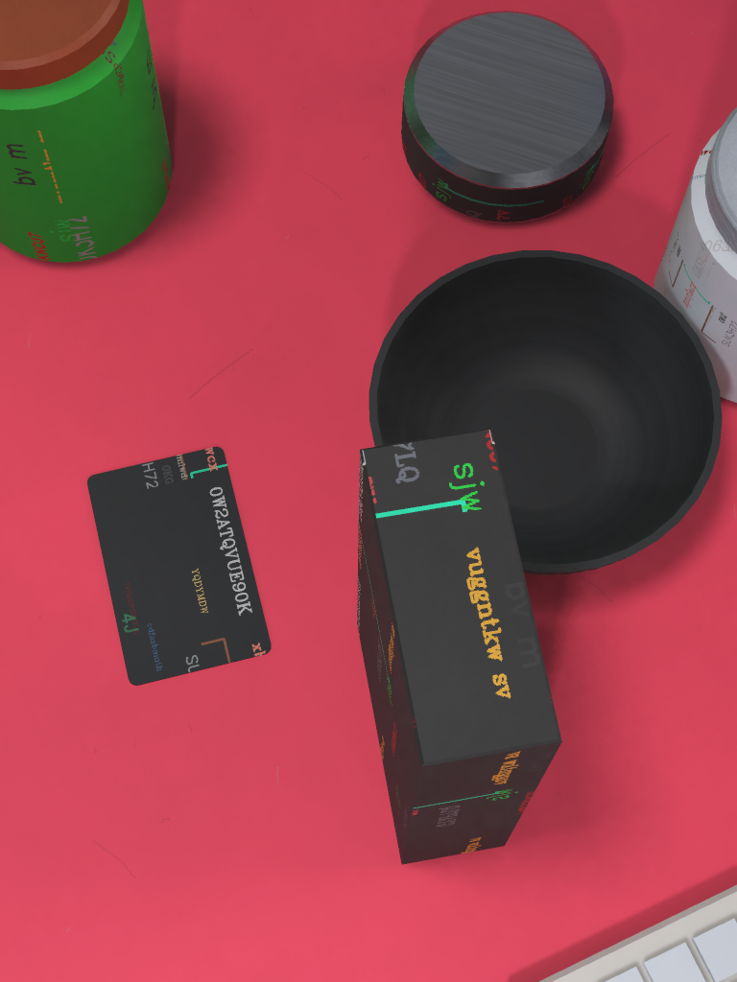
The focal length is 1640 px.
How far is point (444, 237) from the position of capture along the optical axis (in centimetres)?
67.2

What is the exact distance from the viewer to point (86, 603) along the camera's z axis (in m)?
0.613

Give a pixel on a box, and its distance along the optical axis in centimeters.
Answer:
(449,645), 43.3 centimeters

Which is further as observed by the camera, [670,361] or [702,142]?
[702,142]

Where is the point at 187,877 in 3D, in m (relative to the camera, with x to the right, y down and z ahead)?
(-0.064, 0.137, 0.577)

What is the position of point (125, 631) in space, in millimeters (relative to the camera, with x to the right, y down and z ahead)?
(-91, 52, 609)

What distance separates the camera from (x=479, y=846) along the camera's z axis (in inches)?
22.49

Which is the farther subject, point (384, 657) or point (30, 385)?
point (30, 385)

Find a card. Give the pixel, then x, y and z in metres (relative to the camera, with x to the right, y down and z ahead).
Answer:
(178,566), at (-0.072, 0.028, 0.618)

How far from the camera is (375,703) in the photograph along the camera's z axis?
22.65 inches

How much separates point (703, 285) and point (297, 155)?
19.1 cm

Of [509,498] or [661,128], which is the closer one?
[509,498]

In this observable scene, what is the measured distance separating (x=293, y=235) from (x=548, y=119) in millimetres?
113

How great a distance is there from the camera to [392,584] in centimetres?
43.9

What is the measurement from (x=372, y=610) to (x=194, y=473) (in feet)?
0.481

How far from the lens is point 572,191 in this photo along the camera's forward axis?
2.179ft

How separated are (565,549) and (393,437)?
3.00 inches

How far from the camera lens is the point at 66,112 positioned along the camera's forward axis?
568mm

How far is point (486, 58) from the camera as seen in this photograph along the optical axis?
662 millimetres
